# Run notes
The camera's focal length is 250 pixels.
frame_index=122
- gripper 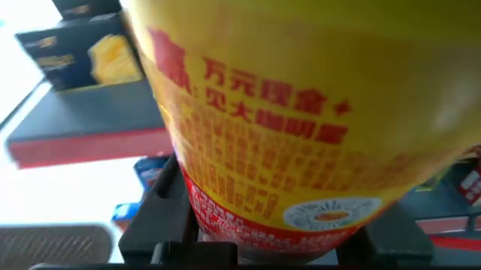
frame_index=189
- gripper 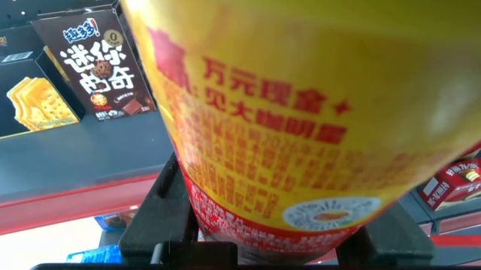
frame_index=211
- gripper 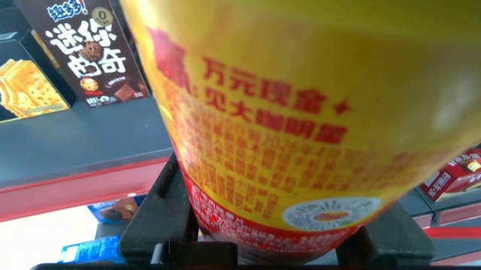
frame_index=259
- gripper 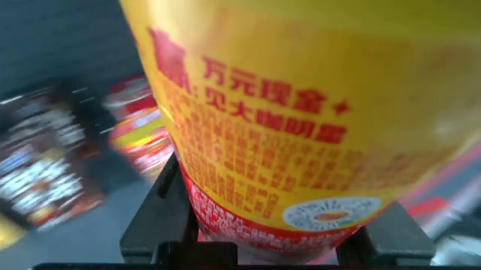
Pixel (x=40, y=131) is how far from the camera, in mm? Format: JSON {"result_mm": 287}
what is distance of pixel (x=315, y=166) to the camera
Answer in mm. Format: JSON {"result_mm": 41}
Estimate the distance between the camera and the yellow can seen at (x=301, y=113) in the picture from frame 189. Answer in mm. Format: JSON {"result_mm": 35}
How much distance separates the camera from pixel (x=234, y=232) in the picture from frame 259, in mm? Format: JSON {"result_mm": 67}
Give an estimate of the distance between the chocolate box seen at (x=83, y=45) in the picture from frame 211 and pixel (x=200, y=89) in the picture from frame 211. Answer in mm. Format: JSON {"result_mm": 317}
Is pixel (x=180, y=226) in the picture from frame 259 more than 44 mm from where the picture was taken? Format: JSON {"result": true}
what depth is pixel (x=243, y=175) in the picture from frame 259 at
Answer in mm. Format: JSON {"result_mm": 47}
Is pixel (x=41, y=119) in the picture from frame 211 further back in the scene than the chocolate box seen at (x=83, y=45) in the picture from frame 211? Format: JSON {"result": true}
